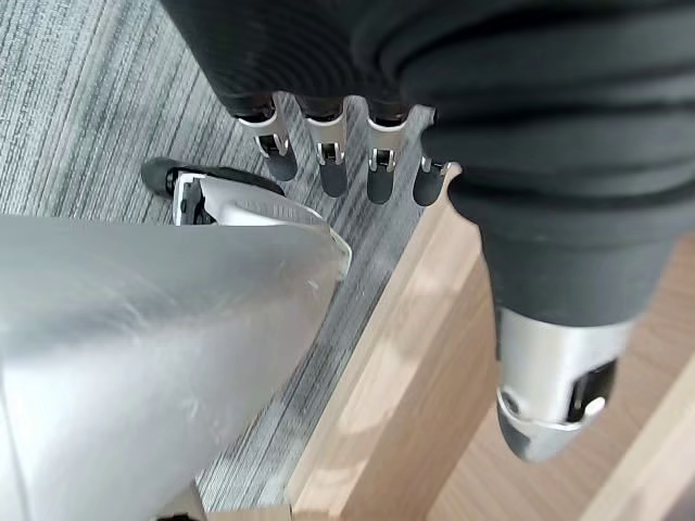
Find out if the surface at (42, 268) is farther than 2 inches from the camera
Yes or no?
Yes
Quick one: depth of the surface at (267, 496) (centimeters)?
Approx. 69.6 centimeters
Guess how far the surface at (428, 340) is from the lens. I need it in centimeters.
Approx. 58.2 centimeters
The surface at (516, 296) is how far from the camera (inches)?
Approx. 2.2 inches
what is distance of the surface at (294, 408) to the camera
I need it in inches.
Approx. 25.2 inches
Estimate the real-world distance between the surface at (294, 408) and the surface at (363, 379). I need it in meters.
Approx. 0.159 meters
